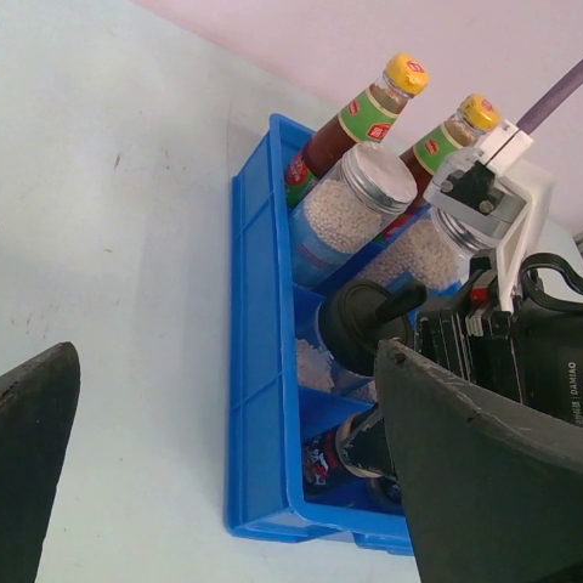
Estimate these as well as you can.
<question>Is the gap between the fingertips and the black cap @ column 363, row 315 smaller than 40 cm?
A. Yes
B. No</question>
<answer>A.</answer>
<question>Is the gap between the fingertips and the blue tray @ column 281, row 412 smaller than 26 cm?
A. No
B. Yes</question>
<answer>B.</answer>
